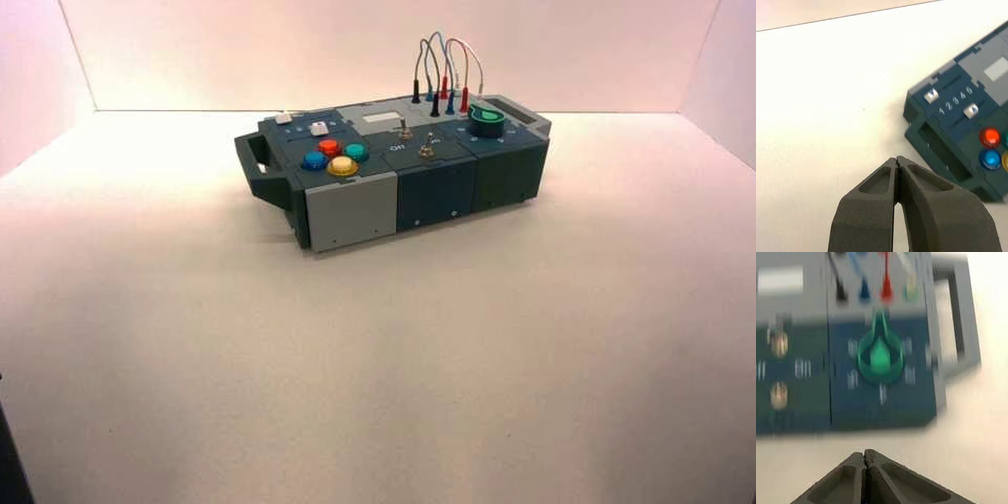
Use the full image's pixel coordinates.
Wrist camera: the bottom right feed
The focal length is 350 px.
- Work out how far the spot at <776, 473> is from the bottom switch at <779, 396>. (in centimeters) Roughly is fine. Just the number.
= 12
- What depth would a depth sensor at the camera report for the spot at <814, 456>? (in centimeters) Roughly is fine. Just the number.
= 40
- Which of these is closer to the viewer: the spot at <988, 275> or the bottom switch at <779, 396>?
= bottom switch at <779, 396>
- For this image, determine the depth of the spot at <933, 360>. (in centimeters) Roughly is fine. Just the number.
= 34
